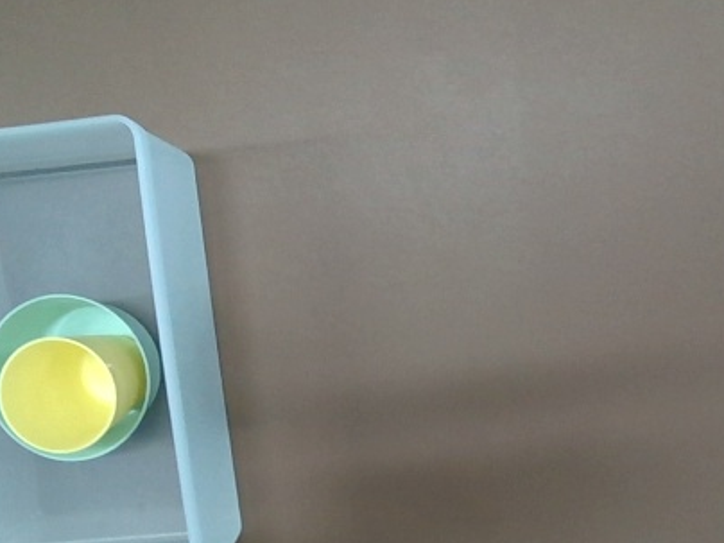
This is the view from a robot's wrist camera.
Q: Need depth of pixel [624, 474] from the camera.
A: 19.8 inches
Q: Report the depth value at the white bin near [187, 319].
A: 19.0 inches
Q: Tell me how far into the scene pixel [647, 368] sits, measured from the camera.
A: 19.6 inches
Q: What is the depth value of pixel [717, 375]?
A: 19.3 inches
